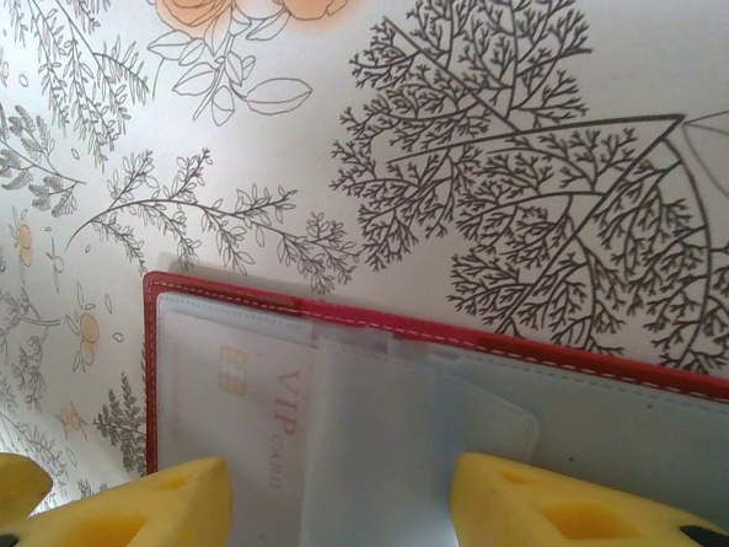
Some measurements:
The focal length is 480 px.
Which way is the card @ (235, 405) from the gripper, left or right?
Left.

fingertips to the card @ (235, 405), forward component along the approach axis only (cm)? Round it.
3 cm.

